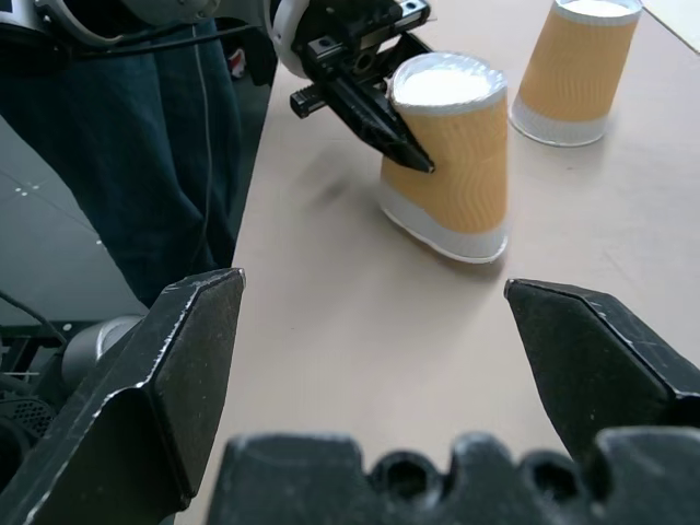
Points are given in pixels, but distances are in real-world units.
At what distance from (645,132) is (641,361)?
12.95 inches

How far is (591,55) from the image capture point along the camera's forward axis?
0.267 metres

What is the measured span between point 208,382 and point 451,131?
0.162m

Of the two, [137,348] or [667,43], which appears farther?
[667,43]

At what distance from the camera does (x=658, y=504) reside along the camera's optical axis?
45mm

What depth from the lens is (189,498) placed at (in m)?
0.067

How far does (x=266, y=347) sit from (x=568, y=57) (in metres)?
0.256

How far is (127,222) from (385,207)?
560 mm

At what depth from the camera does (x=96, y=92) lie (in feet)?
1.711

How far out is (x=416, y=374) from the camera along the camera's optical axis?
0.203 meters

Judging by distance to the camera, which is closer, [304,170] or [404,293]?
[404,293]

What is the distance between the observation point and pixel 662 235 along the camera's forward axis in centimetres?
25.0

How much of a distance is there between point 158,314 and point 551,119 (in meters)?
0.307

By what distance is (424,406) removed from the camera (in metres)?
0.192

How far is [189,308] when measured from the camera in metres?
0.072

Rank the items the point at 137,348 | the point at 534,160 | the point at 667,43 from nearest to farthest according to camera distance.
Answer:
1. the point at 137,348
2. the point at 534,160
3. the point at 667,43

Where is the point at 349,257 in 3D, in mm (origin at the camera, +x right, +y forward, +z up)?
(3, 252, 2)

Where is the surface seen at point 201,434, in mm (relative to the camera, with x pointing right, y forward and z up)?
(-24, 71, -29)

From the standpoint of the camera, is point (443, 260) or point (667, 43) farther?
point (667, 43)

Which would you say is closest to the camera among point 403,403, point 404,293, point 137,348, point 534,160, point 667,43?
point 137,348

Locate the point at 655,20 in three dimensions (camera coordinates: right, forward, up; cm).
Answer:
(31.6, 43.7, 24.6)

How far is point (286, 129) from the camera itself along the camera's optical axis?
13.17 inches

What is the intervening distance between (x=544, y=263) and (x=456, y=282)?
0.170ft
